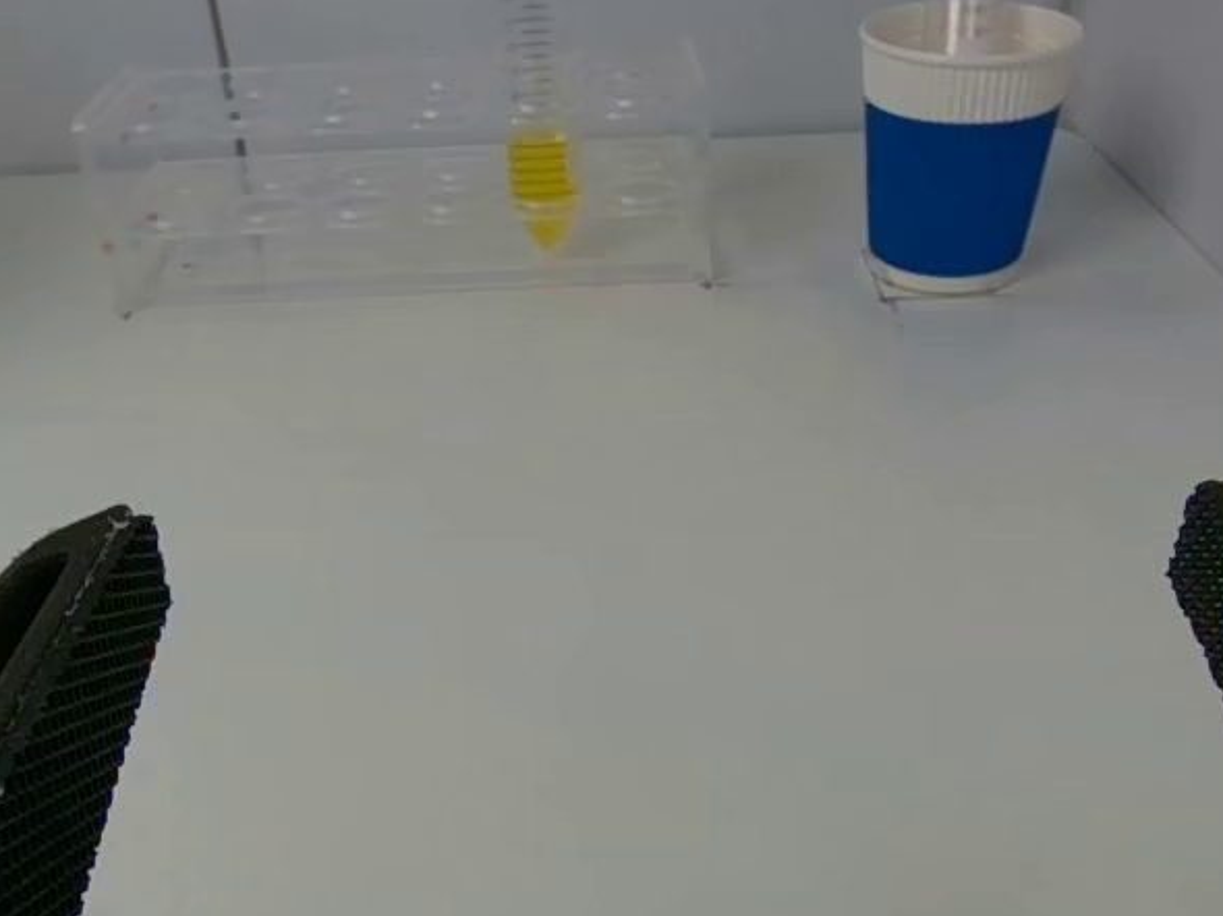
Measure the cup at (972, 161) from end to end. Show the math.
Physical size ~ 10.0 cm
Opposite edges: (972, 19), (972, 291)
Size in pixels = 291 - 19 = 272 px
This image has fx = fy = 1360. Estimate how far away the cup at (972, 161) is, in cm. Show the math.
Distance from the camera = focal length * physical size / size in pixels = 1360 * 10.0 / 272 = 50.0 cm
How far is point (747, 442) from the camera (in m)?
0.43
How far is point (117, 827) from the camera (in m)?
0.31
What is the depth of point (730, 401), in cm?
45.3
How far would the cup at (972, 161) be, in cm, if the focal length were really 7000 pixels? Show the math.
Distance from the camera = focal length * physical size / size in pixels = 7000 * 10.0 / 272 = 257.4 cm
